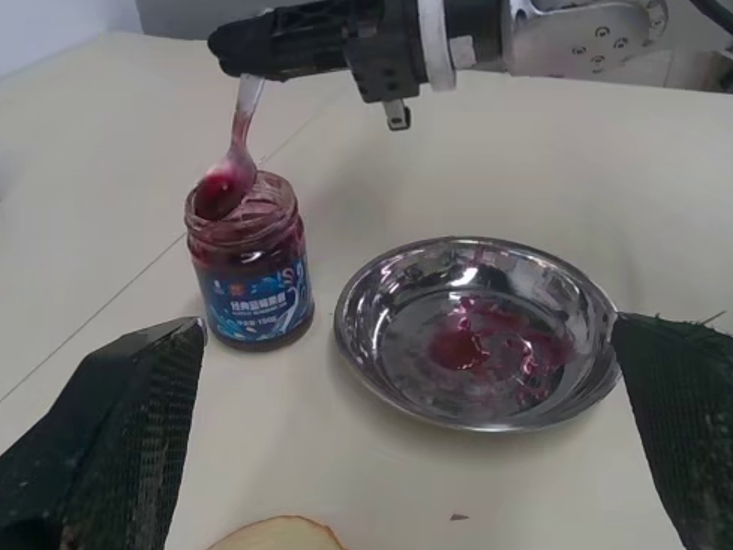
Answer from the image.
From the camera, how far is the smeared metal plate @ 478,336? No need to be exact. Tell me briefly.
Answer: From the lens, the smeared metal plate @ 478,336 is about 306 mm away.
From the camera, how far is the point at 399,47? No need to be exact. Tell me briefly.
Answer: From the lens, the point at 399,47 is about 251 mm away.
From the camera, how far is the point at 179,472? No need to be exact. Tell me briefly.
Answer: From the lens, the point at 179,472 is about 88 mm away.
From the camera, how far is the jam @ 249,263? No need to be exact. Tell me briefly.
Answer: From the lens, the jam @ 249,263 is about 275 mm away.
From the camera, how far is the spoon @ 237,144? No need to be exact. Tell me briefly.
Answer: From the lens, the spoon @ 237,144 is about 281 mm away.
